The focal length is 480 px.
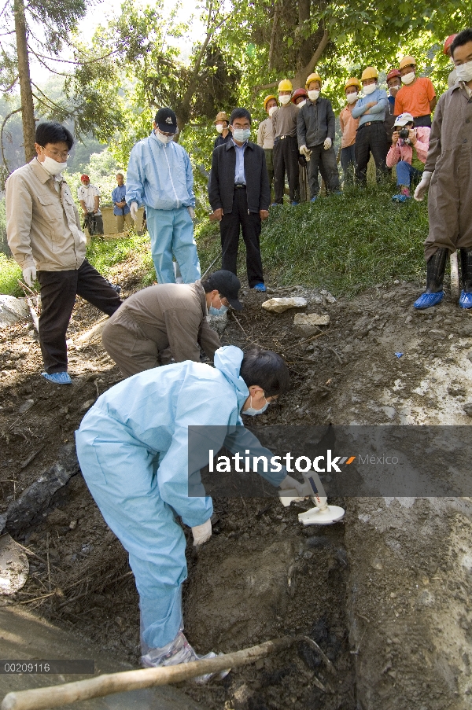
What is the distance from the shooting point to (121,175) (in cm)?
1152

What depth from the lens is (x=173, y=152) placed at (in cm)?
468

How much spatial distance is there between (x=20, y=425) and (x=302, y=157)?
19.9 ft

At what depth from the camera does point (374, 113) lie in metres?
6.37

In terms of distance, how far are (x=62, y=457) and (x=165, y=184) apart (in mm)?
2753

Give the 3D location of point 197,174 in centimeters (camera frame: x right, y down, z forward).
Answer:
(-119, -563, 1477)

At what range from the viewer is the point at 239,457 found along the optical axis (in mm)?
2436

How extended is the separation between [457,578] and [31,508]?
8.19 feet

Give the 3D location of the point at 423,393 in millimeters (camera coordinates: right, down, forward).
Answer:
(1204, 247, 3049)

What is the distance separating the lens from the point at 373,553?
2.31 meters

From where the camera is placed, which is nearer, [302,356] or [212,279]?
[212,279]

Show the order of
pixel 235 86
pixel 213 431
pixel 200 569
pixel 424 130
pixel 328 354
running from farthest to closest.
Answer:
pixel 235 86, pixel 424 130, pixel 328 354, pixel 200 569, pixel 213 431

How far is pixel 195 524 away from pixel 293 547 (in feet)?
2.46

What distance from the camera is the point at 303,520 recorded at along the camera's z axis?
254 centimetres

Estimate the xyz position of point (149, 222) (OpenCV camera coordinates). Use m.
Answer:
(-0.86, -1.32, 4.75)

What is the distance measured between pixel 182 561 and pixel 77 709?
0.65m

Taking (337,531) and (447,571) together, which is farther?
(337,531)

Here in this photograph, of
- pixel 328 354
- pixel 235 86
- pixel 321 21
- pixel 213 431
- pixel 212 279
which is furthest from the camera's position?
pixel 235 86

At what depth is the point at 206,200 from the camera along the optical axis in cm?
1664

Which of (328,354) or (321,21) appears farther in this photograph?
(321,21)

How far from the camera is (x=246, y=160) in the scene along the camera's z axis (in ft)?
16.6

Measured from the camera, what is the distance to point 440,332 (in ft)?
11.3

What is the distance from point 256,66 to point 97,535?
1174 centimetres
